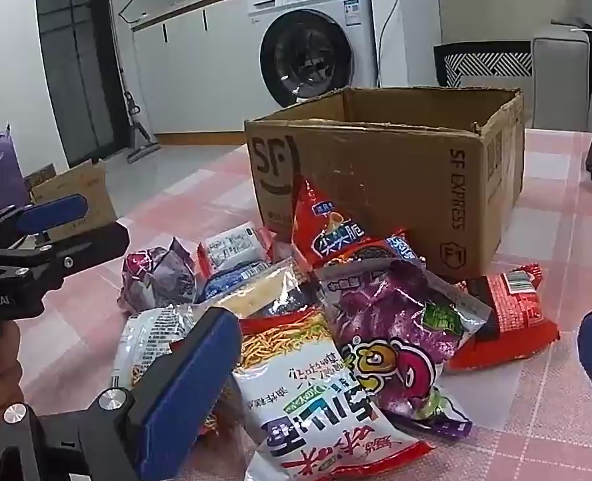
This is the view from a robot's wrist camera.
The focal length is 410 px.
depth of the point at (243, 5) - 220 centimetres
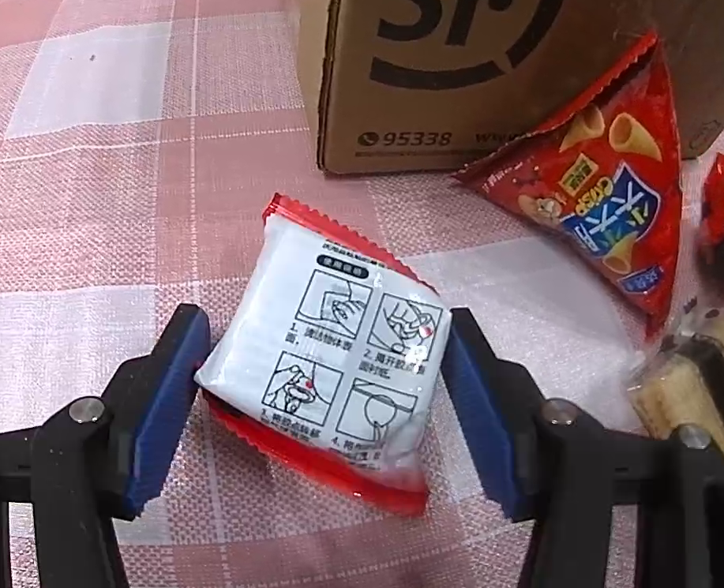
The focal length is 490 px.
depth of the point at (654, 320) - 16 centimetres
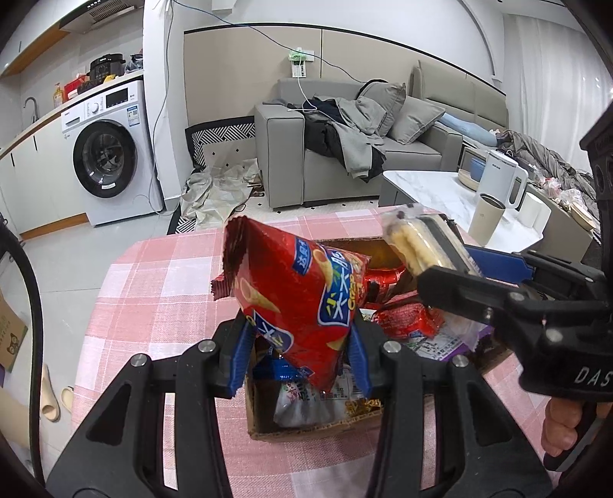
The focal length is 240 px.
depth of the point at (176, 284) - 37 centimetres
